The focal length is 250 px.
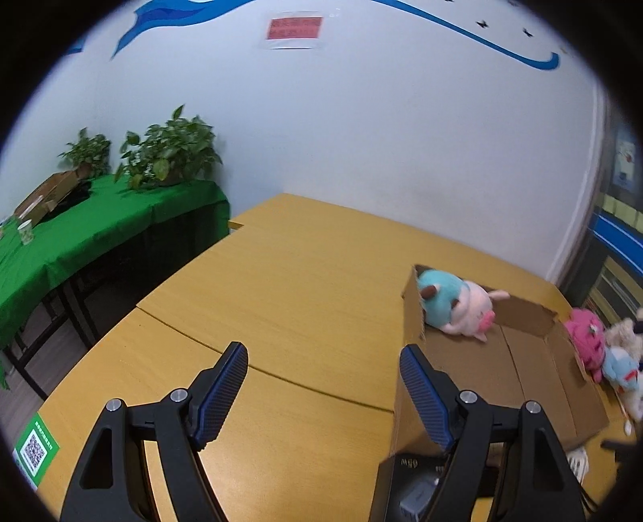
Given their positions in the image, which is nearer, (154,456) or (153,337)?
(154,456)

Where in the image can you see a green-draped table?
[101, 229]

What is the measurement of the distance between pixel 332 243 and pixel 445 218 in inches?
20.27

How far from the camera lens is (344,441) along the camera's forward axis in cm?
23.5

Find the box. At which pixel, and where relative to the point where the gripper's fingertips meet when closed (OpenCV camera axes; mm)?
[502, 370], offset (329, 135, 210)

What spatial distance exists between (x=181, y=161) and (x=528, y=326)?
4.121 ft

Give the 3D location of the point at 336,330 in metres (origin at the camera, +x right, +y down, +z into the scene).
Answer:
(0.022, 0.084, 0.385)

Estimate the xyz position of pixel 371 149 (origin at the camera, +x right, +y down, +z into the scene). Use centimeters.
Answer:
(17.7, -46.6, 80.4)

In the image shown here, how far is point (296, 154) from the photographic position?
34.76 inches

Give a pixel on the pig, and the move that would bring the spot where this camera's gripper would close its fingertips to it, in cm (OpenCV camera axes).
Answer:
[458, 309], offset (22.3, 1.9, 23.0)

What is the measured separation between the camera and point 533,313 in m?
0.416

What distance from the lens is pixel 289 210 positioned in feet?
2.654

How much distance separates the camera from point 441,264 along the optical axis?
2.167ft

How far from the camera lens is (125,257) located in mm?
848

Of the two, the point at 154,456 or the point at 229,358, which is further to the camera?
the point at 154,456

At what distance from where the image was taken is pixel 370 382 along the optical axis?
31.0 cm

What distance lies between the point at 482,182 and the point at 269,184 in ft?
2.806

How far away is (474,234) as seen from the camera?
2.776 ft

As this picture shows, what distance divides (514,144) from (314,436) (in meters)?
1.063
